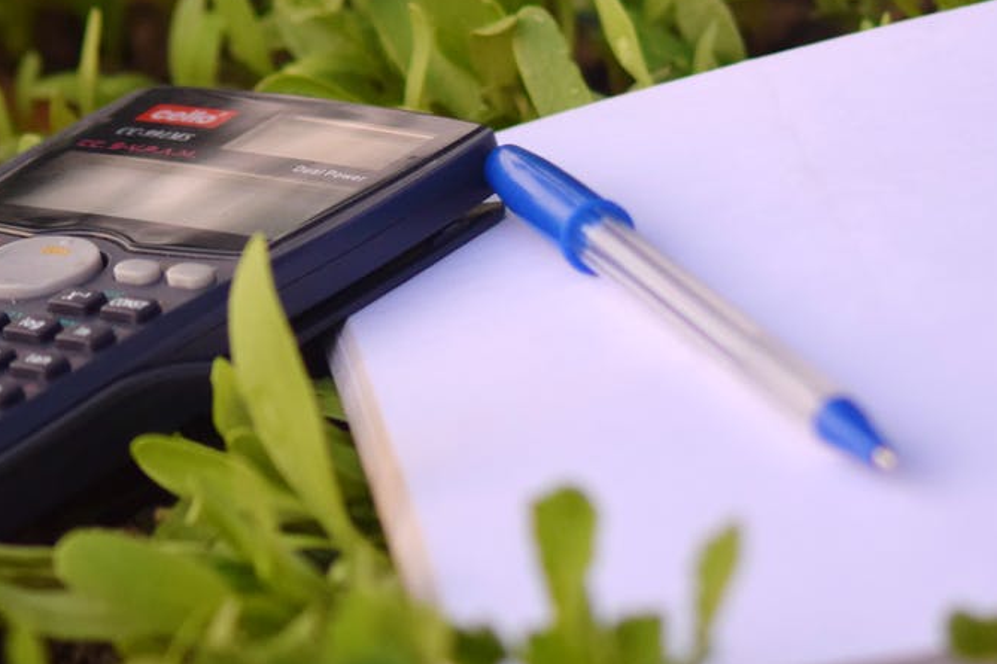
> So how far away from us is the pen barrel seen at x=707, y=317 in this picture?
roughly 47.9 cm
> what is distance of the spot at pixel x=601, y=401 to the camera
roughly 47.5 cm
> What's the depth to the gray oval button seen at x=36, y=267?
roughly 51.9 cm
> Compute the depth difference, the spot at pixel x=730, y=113 minus the green leaf seen at x=280, y=390.
roughly 9.2 cm
> Check: the spot at pixel x=365, y=317 nearer than 110 cm to camera?
yep
> depth from camera for the ballpoint pen seen at x=678, y=295
roughly 48.7 cm
> How far off is the blue pen cap seen at x=549, y=198 from whoever took this picture?
roughly 51.6 cm
